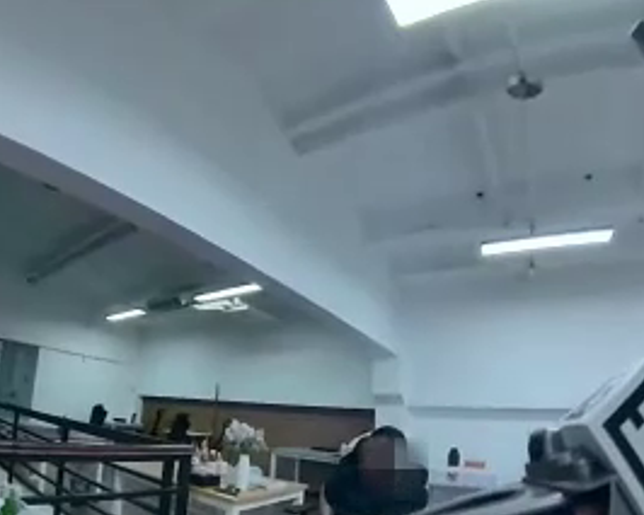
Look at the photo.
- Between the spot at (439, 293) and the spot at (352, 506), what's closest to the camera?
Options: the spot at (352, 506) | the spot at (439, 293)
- the spot at (352, 506)
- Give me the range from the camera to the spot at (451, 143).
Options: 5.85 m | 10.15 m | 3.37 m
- 3.37 m
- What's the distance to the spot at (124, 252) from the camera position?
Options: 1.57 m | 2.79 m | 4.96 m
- 4.96 m
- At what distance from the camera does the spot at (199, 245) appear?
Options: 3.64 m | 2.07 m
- 2.07 m
